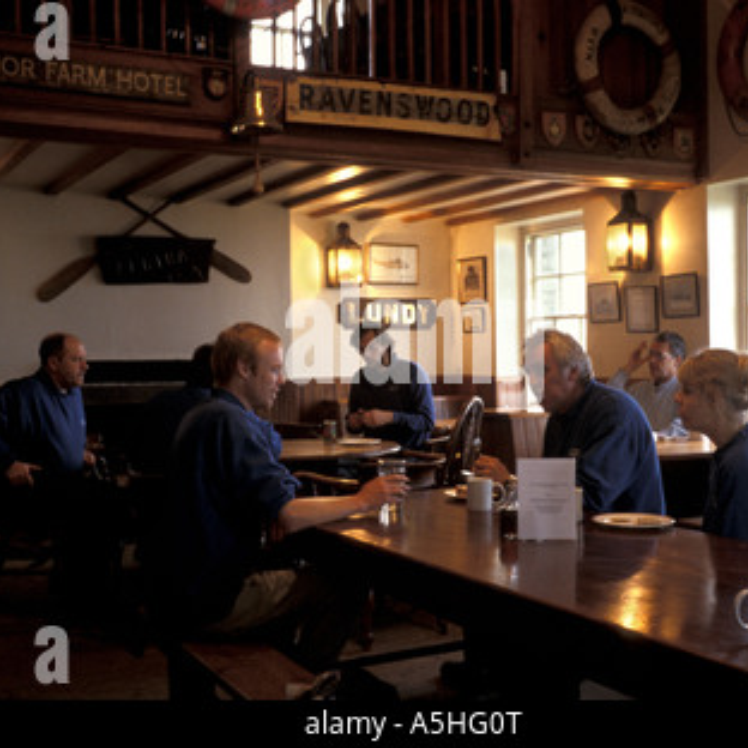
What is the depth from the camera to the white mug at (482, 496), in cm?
294.5
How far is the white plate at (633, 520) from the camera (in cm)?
267.4
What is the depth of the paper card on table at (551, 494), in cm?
247.3
